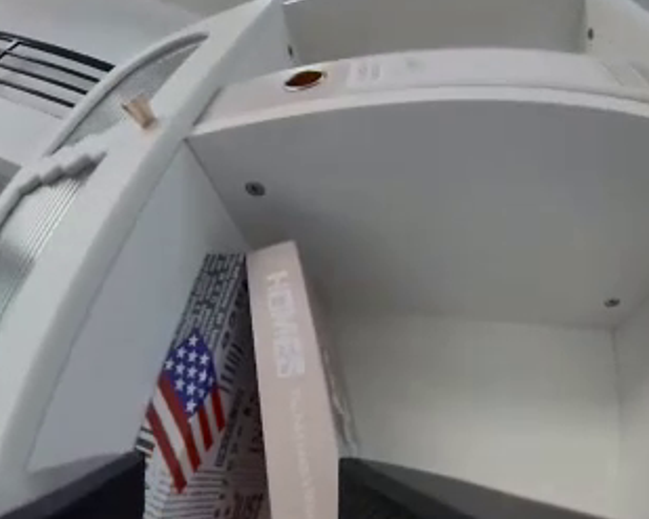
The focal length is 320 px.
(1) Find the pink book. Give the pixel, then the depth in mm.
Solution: (x=290, y=467), 134 millimeters
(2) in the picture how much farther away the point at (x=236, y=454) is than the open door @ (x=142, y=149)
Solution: I can't tell, because I don't see any open door.
